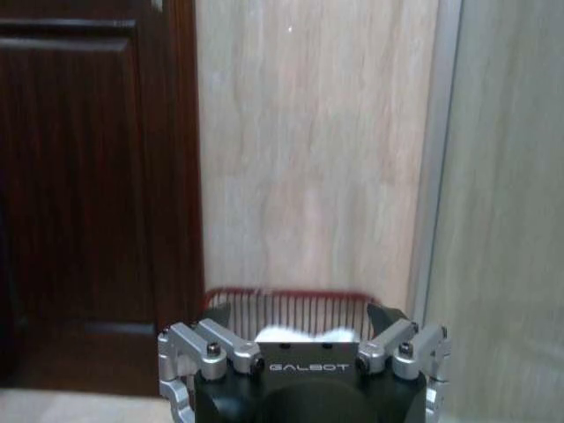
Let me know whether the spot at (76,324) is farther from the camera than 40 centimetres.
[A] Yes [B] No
[A]
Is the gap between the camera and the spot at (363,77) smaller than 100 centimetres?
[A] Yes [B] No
[A]
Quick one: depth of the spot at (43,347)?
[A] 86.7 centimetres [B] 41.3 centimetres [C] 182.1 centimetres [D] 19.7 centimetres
[A]
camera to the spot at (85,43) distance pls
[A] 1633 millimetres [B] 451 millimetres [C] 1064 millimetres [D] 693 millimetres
[D]
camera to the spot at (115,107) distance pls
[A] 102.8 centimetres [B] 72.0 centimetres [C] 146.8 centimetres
[B]
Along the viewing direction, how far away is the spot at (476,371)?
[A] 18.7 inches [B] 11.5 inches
[A]
